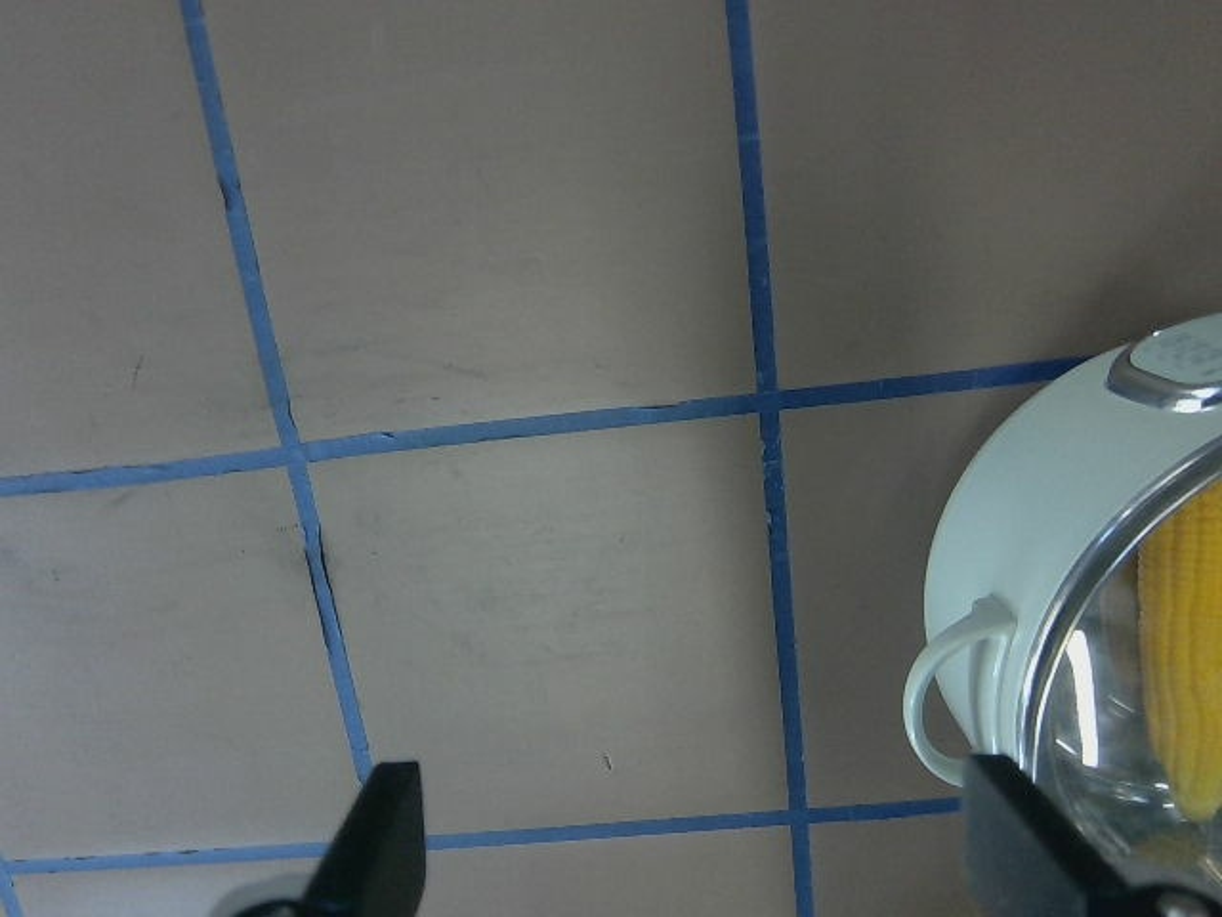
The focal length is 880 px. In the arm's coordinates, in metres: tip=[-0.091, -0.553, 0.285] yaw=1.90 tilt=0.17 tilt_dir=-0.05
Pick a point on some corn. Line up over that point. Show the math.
Corn: at (1180, 554)
Where the gripper would land: (677, 426)
Error right in the image ≈ 0.199 m
Error up in the image ≈ -0.033 m
Image right, in the arm's axes = (cos(yaw), sin(yaw)) = (cos(1.90), sin(1.90)) = (-0.323, 0.946)
Image up, in the arm's axes = (-sin(yaw), cos(yaw)) = (-0.946, -0.323)
Move = error right × image right + error up × image up = 0.199 × (-0.323, 0.946) + (-0.033) × (-0.946, -0.323) = (-0.033, 0.199) m
New position = tip + move = (-0.091, -0.553) + (-0.033, 0.199) = (-0.124, -0.354) m
Distance to move = √((-0.033)² + 0.199²) = 0.202 m
Already lined up (within 0.02 m)? 0.202 ≥ 0.02, so no
